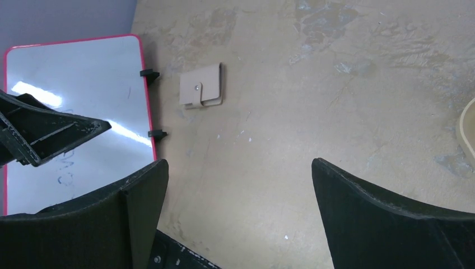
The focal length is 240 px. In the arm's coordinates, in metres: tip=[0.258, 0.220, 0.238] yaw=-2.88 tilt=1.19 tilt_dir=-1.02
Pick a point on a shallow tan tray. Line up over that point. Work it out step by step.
Shallow tan tray: pixel (464, 126)
Where the gripper would land: (336, 177)
Gap right in the picture ≈ 0.135 m
Gap up in the picture ≈ 0.047 m
Picture right, in the arm's axes = (cos(yaw), sin(yaw)) = (cos(-2.88), sin(-2.88)) = (-0.966, -0.259)
Picture up, in the arm's axes = (-sin(yaw), cos(yaw)) = (0.259, -0.966)
Move = gap right × picture right + gap up × picture up = 0.135 × (-0.966, -0.259) + 0.047 × (0.259, -0.966) = (-0.118, -0.080) m
New position = tip + move = (0.258, 0.220) + (-0.118, -0.080) = (0.140, 0.140) m
Length of the move = √((-0.118)² + (-0.080)²) = 0.143 m
Already lined up (within 0.02 m)? 0.143 ≥ 0.02, so no
